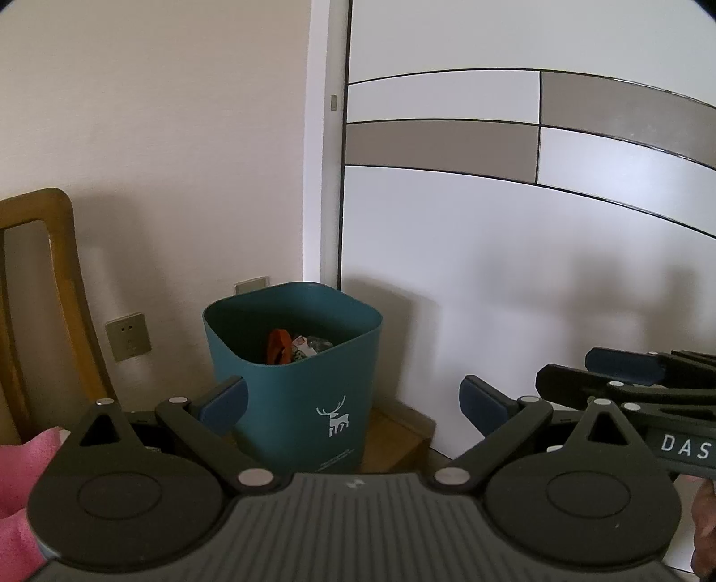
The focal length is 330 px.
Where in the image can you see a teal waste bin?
(296, 394)

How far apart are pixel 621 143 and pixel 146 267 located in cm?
84.3

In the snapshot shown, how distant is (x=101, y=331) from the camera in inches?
19.33

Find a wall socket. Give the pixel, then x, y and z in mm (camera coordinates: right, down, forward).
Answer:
[129, 343], at (-456, 82, 540)

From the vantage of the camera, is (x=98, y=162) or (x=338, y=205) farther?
(x=338, y=205)

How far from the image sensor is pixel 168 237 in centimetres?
55.2

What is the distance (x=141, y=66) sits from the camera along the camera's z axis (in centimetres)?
38.4

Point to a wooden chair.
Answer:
(69, 291)

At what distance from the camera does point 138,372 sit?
570 mm

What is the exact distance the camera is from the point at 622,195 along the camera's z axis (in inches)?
15.03

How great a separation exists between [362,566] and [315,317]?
60.4 centimetres

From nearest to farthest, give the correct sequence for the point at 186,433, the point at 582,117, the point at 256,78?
the point at 186,433 → the point at 582,117 → the point at 256,78

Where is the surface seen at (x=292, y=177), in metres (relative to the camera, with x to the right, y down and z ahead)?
(-0.157, -0.281, 0.716)

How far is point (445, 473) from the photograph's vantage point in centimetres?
6.1

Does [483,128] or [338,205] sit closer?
[483,128]

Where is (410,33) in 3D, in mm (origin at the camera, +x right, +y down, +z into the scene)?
(99, -548, 522)

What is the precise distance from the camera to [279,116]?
0.64 metres

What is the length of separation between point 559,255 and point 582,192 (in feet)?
0.39

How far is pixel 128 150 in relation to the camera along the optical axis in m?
0.44

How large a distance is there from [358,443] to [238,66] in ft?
2.49
